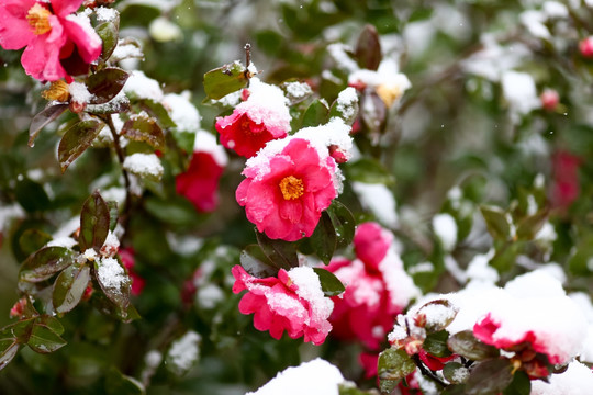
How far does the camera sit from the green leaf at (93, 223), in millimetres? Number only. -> 640
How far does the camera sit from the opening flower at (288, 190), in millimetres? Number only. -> 616
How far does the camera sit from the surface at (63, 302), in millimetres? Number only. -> 633
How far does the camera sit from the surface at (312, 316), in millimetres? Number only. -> 623
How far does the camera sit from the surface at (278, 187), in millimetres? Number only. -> 621
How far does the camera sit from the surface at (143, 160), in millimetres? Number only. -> 694
